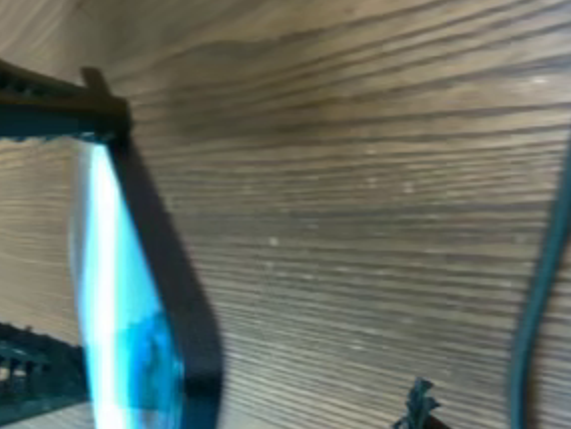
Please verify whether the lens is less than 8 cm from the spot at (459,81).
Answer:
No.
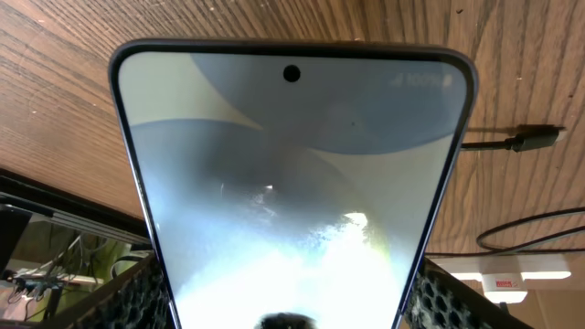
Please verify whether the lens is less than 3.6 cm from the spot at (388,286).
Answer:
No.
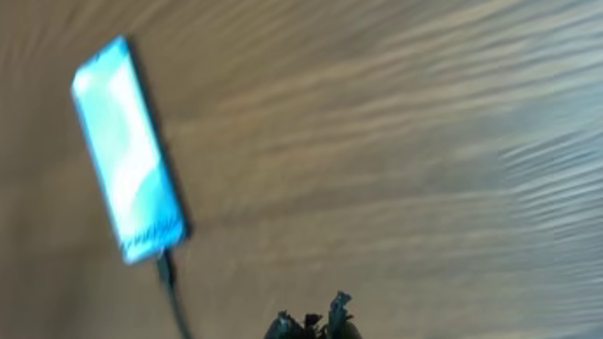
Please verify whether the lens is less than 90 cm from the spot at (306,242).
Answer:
Yes.
